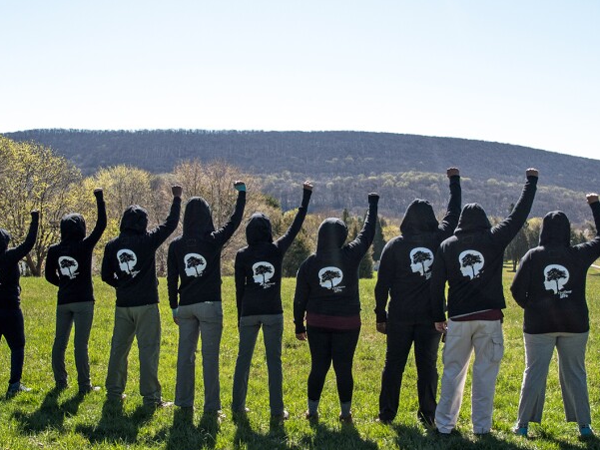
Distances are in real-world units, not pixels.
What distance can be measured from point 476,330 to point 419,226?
1.39 m

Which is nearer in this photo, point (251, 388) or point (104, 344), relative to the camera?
point (251, 388)

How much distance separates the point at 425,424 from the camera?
276 inches

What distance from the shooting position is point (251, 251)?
734 cm

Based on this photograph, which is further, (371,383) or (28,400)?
(371,383)

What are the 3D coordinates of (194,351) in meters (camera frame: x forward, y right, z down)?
(7.75, -1.35, 1.63)

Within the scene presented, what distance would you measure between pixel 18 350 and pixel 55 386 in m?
0.76

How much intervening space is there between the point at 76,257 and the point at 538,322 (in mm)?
6086

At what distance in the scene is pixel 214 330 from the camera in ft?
25.0

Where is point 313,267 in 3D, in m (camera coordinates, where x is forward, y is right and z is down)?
(7.10, 0.17, 0.51)

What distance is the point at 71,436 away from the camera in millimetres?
6556

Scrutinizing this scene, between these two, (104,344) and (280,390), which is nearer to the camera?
(280,390)

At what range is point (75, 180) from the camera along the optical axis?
45.5 m

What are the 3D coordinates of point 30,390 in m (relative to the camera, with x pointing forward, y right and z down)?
(8.47, -3.73, 2.30)

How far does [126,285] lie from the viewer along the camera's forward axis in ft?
26.0

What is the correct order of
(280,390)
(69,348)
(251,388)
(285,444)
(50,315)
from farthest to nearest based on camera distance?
1. (50,315)
2. (69,348)
3. (251,388)
4. (280,390)
5. (285,444)

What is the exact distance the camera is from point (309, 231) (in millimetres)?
69666

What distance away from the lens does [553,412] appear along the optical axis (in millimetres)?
8050

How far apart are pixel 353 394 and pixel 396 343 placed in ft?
8.13

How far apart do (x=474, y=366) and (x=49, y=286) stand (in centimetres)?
1923

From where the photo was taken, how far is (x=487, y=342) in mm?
6534

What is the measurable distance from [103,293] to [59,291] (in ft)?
40.8

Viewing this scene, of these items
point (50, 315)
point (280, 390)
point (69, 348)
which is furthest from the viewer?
point (50, 315)
